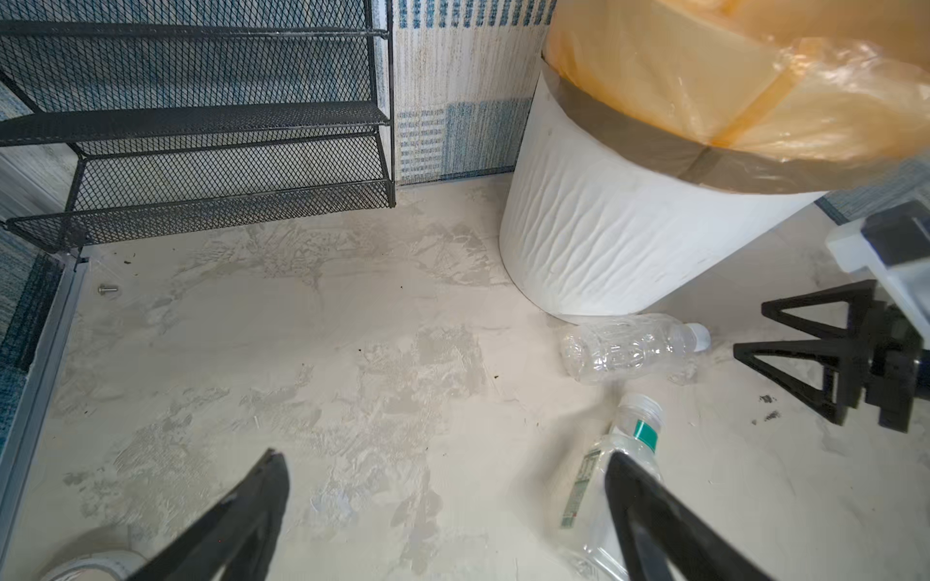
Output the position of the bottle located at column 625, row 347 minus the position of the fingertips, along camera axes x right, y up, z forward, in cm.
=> (18.3, -1.4, 23.9)
